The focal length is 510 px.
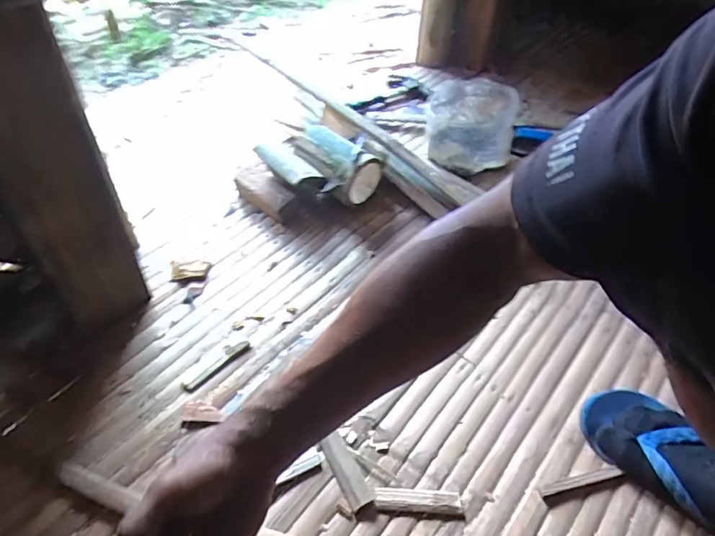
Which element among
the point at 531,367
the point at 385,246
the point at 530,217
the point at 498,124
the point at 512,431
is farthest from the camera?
the point at 498,124

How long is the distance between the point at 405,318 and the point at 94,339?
1.510 ft

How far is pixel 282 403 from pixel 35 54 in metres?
0.37

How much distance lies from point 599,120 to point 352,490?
42.6 centimetres

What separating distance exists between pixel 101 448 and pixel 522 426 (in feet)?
1.56

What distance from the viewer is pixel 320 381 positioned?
37.4 cm

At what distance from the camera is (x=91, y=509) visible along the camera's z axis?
0.51m

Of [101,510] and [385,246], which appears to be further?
[385,246]

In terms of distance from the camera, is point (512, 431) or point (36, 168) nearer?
point (36, 168)

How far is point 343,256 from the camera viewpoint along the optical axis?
31.20 inches

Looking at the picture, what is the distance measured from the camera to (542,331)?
688 millimetres

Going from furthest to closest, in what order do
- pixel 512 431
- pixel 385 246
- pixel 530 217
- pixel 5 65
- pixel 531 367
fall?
pixel 385 246 > pixel 531 367 > pixel 512 431 > pixel 5 65 > pixel 530 217

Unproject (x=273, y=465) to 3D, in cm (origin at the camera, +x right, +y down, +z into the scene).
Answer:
(-6.2, 14.7, 37.7)

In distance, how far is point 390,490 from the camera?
0.53 metres

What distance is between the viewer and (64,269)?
579mm

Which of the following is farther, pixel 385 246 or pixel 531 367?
pixel 385 246

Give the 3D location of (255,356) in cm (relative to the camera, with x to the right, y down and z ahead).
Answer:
(-13.0, 11.3, 64.7)

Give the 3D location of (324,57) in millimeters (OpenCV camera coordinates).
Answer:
(-136, -871, 2102)

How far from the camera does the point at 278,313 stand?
69.6cm

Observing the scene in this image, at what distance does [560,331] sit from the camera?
691 millimetres

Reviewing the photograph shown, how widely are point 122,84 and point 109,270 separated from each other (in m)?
1.67

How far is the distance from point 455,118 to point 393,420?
2.163 feet

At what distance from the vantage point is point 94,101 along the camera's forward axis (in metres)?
1.82
